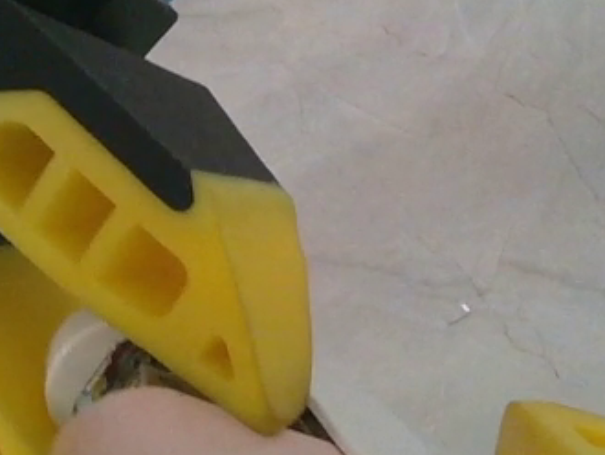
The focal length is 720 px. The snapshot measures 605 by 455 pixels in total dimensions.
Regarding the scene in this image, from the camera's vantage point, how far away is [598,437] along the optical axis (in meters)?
0.084

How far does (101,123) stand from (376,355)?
0.282m

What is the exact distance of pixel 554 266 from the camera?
13.13 inches

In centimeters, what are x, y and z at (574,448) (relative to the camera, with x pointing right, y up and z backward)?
(2.8, -2.3, -8.0)

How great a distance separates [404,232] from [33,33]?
30.7 cm

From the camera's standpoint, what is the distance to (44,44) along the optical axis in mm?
91

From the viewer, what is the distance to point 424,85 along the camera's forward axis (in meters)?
0.428

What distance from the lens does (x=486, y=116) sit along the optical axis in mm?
392

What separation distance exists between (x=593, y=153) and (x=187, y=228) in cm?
29.9

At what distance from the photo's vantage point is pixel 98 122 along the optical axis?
0.093m

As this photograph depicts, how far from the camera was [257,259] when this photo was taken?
3.99 inches

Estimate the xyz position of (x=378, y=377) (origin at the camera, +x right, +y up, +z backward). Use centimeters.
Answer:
(3.5, -7.0, -35.1)

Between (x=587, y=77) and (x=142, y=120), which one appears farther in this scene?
(x=587, y=77)

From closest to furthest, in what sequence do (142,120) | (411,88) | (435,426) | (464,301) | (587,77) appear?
1. (142,120)
2. (435,426)
3. (464,301)
4. (587,77)
5. (411,88)

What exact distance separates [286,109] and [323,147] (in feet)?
0.171

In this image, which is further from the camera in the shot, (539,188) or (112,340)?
(539,188)

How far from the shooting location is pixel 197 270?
0.318 feet

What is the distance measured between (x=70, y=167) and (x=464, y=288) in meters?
0.280

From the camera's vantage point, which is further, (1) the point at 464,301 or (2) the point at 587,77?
(2) the point at 587,77

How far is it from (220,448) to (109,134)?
43mm

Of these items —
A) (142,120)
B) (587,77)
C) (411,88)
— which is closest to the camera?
(142,120)

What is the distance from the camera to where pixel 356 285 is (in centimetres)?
38.2

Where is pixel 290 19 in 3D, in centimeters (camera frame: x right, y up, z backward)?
(-0.9, 15.5, -52.8)
